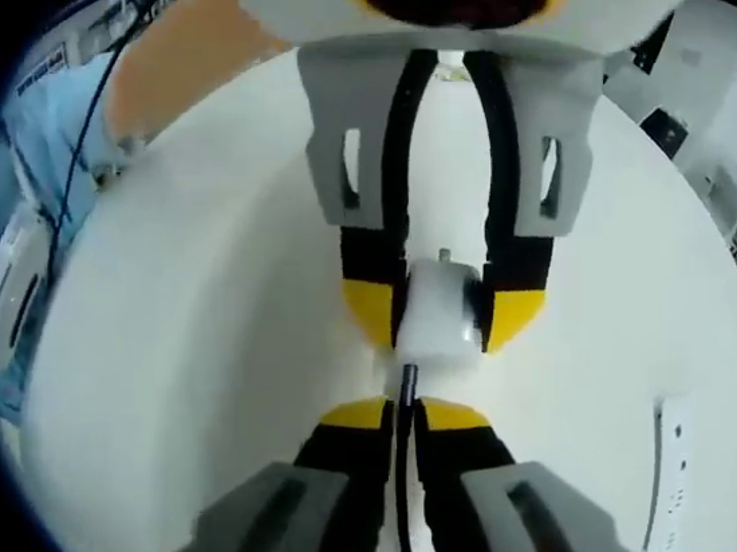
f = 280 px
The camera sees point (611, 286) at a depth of 16.7 cm.
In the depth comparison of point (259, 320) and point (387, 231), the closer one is point (387, 231).
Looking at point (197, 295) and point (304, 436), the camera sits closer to point (304, 436).
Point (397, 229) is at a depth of 9.9 cm.
